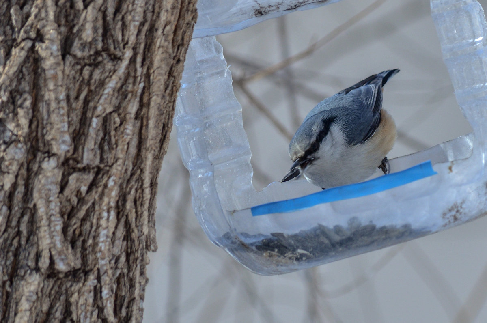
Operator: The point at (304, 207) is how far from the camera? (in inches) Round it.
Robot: 18 inches
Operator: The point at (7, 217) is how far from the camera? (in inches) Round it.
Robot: 17 inches
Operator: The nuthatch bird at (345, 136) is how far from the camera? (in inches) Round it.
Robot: 24 inches
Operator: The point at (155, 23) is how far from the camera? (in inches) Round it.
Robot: 17 inches
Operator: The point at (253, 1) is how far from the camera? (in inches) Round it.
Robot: 20 inches
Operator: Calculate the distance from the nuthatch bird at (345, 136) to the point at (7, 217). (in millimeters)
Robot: 291 millimeters
